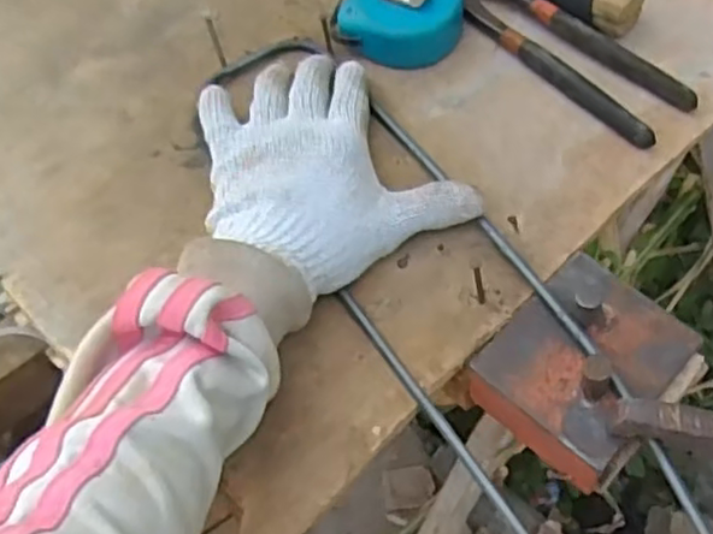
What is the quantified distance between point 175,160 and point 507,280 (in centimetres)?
23.5

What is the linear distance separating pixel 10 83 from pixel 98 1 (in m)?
0.10

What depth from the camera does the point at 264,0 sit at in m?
0.60

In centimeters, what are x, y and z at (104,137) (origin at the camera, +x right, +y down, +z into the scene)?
(-16.4, -8.6, 55.9)

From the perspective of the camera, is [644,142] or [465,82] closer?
[644,142]

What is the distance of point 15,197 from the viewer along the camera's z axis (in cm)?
54.3

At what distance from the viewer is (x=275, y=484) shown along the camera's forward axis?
16.67 inches

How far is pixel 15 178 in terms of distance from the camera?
549mm

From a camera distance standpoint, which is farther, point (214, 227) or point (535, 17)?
point (535, 17)

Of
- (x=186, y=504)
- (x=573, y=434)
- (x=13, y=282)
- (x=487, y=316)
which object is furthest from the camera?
(x=13, y=282)

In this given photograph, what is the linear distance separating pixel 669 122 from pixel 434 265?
0.18m

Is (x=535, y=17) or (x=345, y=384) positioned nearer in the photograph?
(x=345, y=384)

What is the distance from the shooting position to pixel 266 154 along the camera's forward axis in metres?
0.47

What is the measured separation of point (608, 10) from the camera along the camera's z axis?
52.1 cm

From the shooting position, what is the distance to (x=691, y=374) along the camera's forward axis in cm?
41.6

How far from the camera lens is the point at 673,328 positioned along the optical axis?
1.395ft

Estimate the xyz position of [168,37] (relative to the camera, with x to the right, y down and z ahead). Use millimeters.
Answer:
(-132, -165, 600)

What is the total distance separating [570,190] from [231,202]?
0.668 ft

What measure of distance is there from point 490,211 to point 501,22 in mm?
151

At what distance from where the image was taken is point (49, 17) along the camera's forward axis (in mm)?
628

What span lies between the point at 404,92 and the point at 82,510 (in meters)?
0.34

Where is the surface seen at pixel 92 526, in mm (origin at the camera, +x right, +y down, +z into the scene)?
(-94, 94, 305)

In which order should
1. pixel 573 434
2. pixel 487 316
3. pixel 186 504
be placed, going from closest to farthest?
pixel 186 504
pixel 573 434
pixel 487 316
